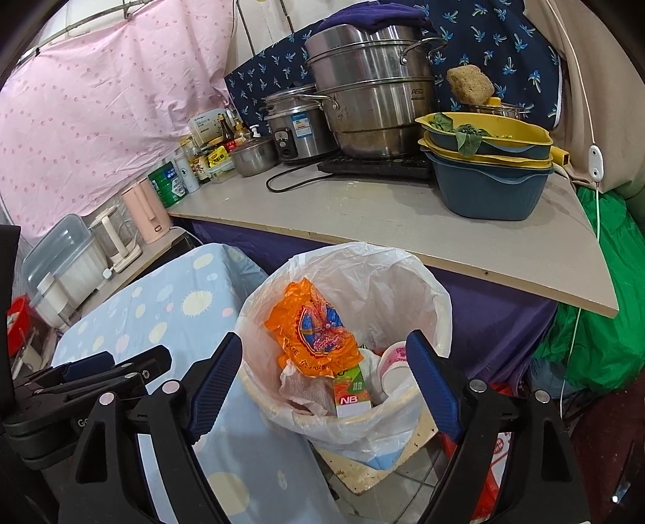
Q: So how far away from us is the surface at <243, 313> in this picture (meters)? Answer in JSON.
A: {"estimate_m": 0.307}
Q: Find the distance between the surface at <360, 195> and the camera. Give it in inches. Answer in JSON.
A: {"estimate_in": 18.7}
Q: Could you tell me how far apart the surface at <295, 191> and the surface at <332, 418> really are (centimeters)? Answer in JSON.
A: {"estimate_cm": 51.1}
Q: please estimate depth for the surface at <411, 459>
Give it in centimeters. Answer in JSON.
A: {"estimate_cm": 64.9}
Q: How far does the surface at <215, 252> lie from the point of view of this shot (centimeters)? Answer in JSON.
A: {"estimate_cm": 52.1}
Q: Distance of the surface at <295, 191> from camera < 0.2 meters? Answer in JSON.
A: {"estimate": false}
